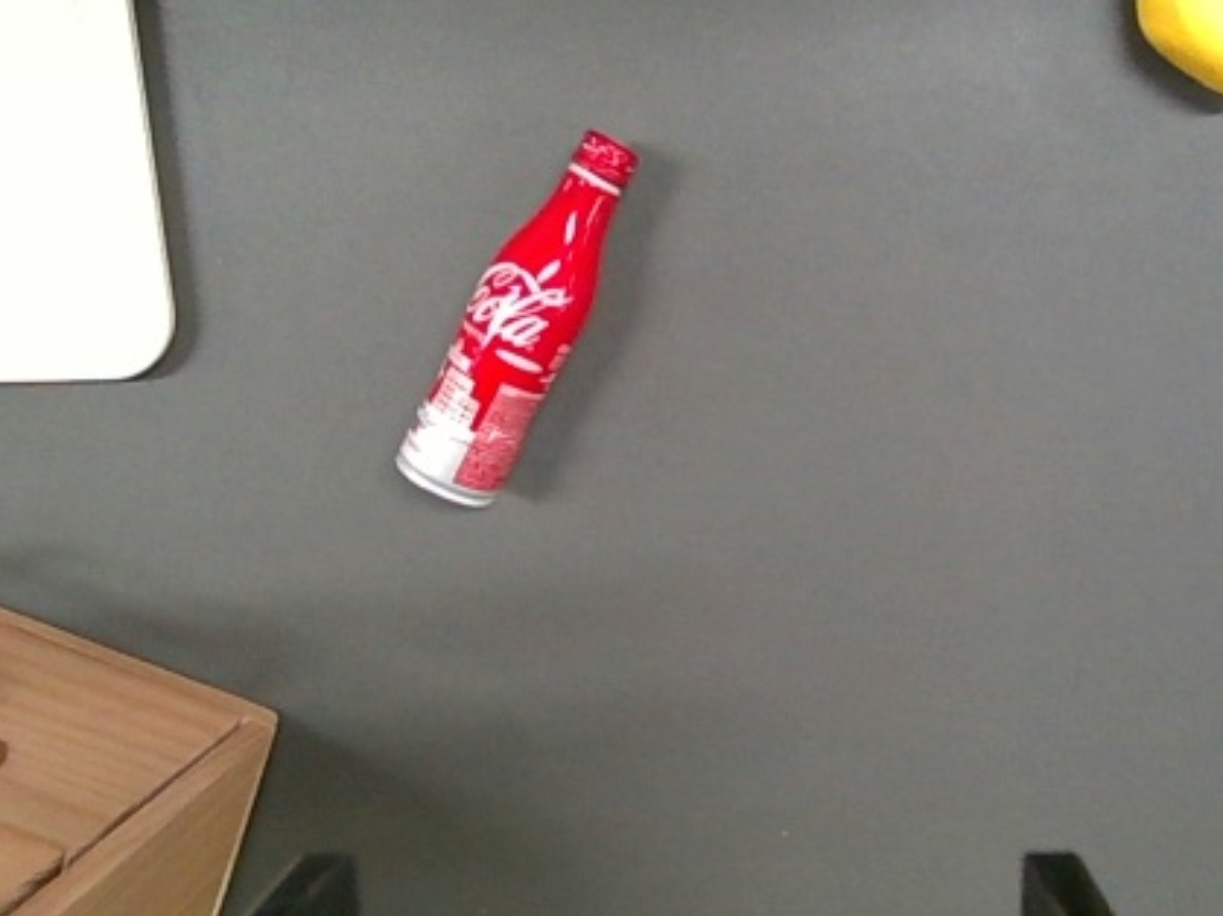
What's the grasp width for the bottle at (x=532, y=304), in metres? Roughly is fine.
about 0.05 m
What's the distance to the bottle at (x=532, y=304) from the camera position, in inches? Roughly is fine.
about 20 in
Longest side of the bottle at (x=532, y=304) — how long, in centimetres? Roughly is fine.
about 18 cm
